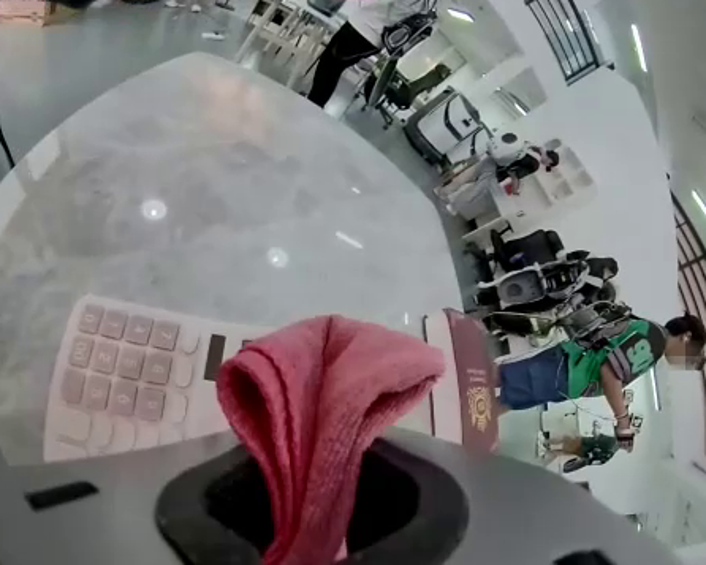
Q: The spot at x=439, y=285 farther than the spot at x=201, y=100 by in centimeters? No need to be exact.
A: 21 cm.
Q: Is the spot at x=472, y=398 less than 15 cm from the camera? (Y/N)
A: N.
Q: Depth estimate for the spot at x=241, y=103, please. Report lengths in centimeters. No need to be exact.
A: 28 cm.
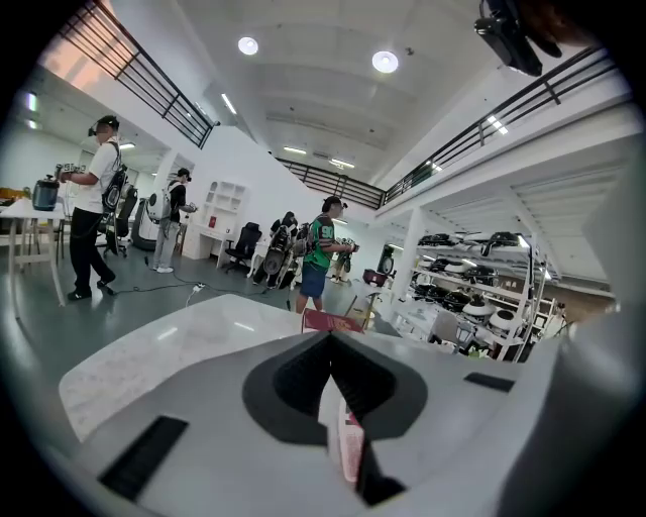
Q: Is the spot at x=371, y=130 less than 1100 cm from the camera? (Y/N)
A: Y.
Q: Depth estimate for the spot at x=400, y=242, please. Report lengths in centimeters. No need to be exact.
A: 612 cm.
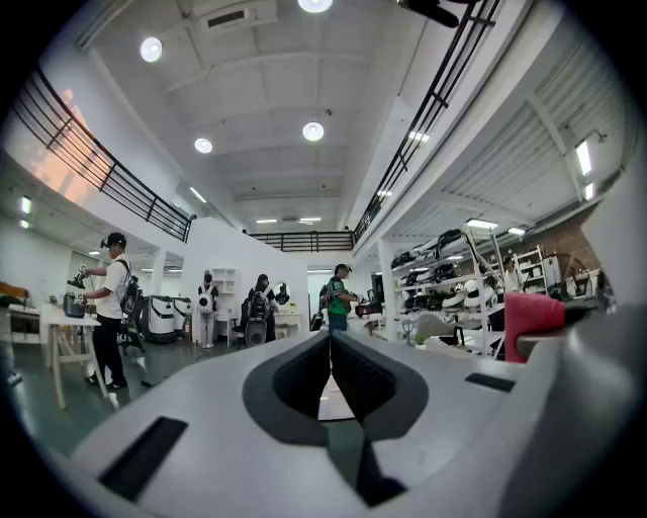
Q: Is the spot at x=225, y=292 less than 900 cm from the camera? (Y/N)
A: Y.
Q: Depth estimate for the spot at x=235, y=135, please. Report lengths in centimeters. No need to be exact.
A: 380 cm.
